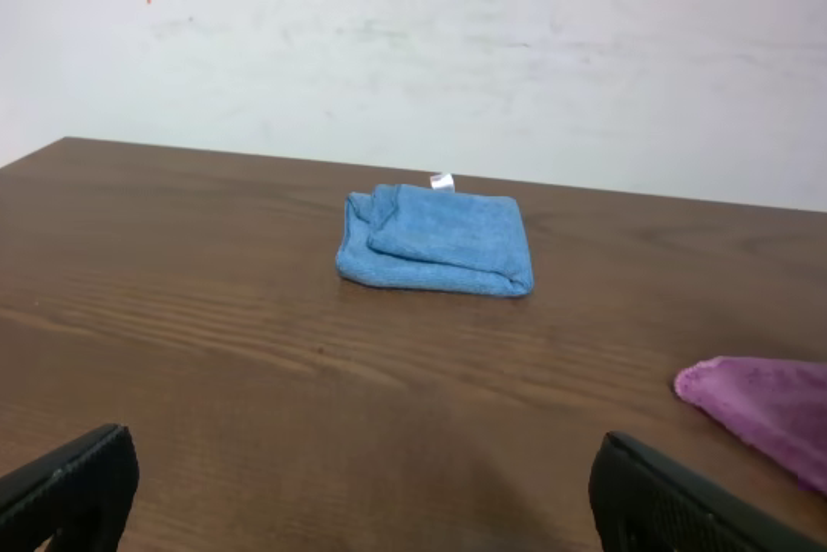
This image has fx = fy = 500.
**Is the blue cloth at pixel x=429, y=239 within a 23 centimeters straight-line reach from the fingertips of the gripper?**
No

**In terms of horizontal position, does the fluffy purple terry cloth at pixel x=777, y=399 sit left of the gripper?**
No

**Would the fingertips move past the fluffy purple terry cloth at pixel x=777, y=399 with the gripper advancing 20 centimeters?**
Yes

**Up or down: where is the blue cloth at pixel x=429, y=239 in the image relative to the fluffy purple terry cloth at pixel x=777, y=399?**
Up

